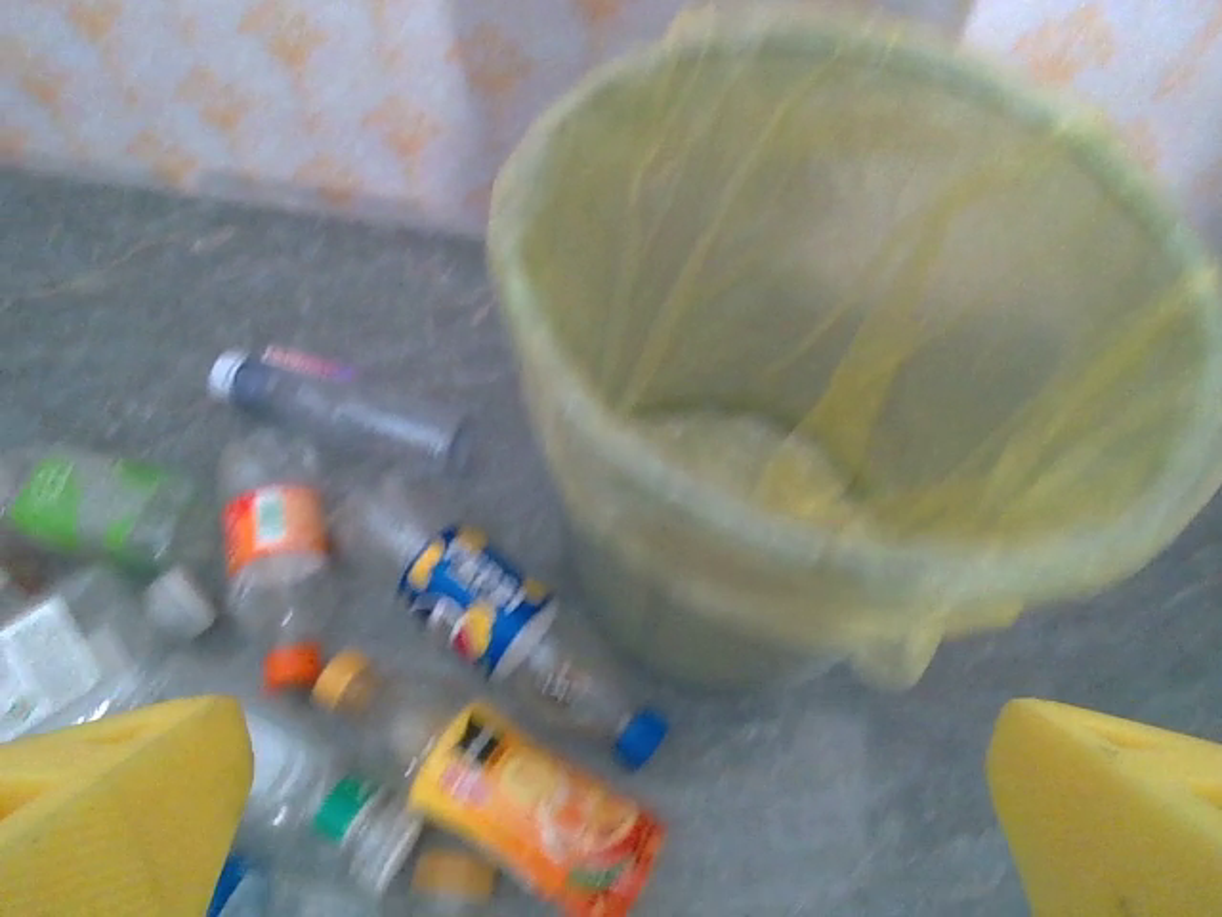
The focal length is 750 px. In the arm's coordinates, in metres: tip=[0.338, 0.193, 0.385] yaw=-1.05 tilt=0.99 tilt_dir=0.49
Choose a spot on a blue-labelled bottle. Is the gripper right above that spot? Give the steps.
Blue-labelled bottle: pixel (482, 608)
Spot straight below the gripper: (594, 848)
Error right in the image ≈ -0.064 m
Error up in the image ≈ 0.119 m
Image right, in the arm's axes = (cos(yaw), sin(yaw)) = (cos(-1.05), sin(-1.05)) = (0.498, -0.867)
Image up, in the arm's axes = (-sin(yaw), cos(yaw)) = (0.867, 0.498)
Move = error right · image right + error up · image up = -0.064 · (0.498, -0.867) + 0.119 · (0.867, 0.498) = (0.071, 0.115) m
Target = tip + move = (0.338, 0.193) + (0.071, 0.115) = (0.409, 0.308) m
Length of the move = √(0.071² + 0.115²) = 0.135 m
Lined up (within 0.02 m)? 0.135 ≥ 0.02, so no
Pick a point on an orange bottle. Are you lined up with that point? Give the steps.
Orange bottle: pixel (545, 812)
Spot straight below the gripper: (594, 848)
Error right in the image ≈ -0.026 m
Error up in the image ≈ 0.016 m
Image right, in the arm's axes = (cos(yaw), sin(yaw)) = (cos(-1.05), sin(-1.05)) = (0.498, -0.867)
Image up, in the arm's axes = (-sin(yaw), cos(yaw)) = (0.867, 0.498)
Move = error right · image right + error up · image up = -0.026 · (0.498, -0.867) + 0.016 · (0.867, 0.498) = (0.001, 0.031) m
Target = tip + move = (0.338, 0.193) + (0.001, 0.031) = (0.339, 0.224) m
Length of the move = √(0.001² + 0.031²) = 0.031 m
Lined up (within 0.02 m)? 0.031 ≥ 0.02, so no
